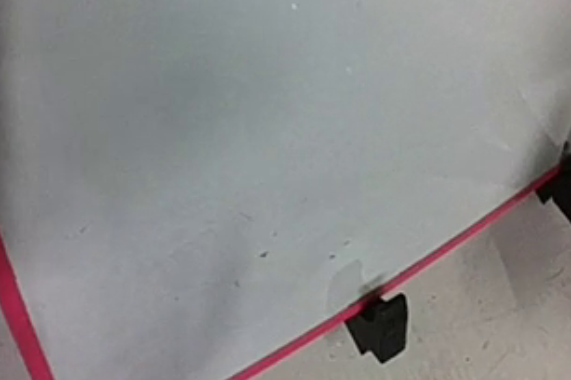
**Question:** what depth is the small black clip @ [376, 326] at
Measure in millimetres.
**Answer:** 244 millimeters

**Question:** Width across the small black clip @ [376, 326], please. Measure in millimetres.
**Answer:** 23 millimeters

